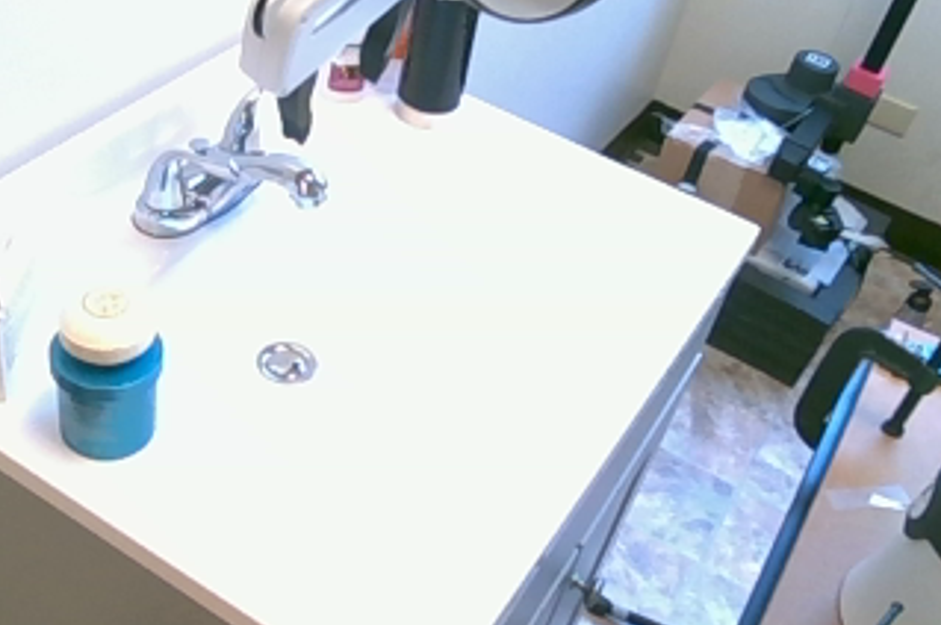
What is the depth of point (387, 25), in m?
0.84
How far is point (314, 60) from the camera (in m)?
0.74
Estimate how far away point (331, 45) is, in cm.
75.3
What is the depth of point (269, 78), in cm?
72.7
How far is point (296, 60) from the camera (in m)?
0.72
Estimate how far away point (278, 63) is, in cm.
71.4
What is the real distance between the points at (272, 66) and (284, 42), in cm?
2.2
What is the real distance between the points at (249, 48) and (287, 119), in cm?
11.7
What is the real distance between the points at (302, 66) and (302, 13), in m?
0.05
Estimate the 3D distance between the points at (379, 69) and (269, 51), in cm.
18.4
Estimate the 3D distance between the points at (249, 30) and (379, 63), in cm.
18.3
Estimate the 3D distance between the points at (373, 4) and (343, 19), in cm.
3.4
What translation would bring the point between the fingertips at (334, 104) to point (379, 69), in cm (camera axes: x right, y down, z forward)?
3.3, -2.7, 0.4
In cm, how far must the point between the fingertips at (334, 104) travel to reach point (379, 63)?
4.5
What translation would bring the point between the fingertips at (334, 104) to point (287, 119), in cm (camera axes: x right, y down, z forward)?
-3.3, 1.9, -4.1
